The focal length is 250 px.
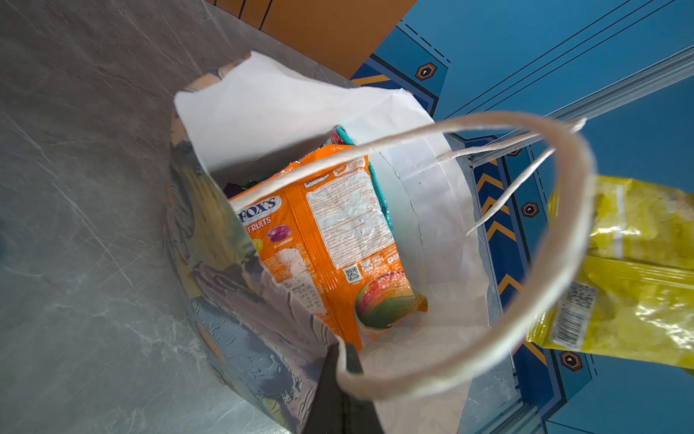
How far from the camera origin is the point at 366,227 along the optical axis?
199 mm

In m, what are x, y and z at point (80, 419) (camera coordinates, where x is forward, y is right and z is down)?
(0.221, -0.235, 0.168)

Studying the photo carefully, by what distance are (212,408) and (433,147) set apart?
0.342m

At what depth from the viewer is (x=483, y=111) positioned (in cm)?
72.1

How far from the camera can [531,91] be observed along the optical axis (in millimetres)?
666

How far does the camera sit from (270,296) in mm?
100

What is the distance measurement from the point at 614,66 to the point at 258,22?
825 mm

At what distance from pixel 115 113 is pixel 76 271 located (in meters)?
0.169

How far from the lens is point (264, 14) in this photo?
16.65 inches

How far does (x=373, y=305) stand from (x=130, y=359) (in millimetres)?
250

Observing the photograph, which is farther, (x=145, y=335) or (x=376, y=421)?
(x=145, y=335)

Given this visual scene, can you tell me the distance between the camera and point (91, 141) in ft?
0.884

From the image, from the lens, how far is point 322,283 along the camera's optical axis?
196 mm

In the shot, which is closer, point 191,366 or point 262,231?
point 262,231

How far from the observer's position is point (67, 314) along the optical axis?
23.1cm

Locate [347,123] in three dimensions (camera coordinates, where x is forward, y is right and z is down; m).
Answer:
(0.207, 0.000, -0.072)

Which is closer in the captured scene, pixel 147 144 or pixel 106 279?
pixel 106 279
